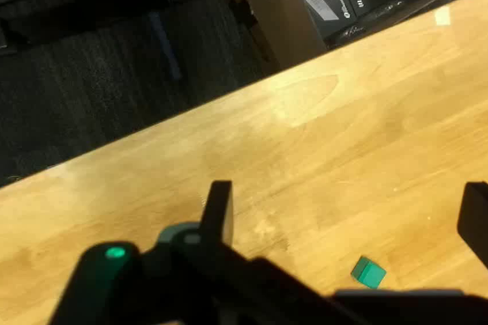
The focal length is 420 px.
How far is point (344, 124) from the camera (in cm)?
56.9
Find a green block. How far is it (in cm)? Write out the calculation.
Location: (370, 274)
Endpoints: (355, 264), (381, 282)
Apparent size = sqrt((381 - 355)**2 + (282 - 264)**2) = 32 px
True size ~ 4.5 cm
Distance = focal length * true size / apparent size = 420 * 4.5 / 32 = 59.1 cm
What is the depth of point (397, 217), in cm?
61.1
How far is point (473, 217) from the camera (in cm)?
15.2
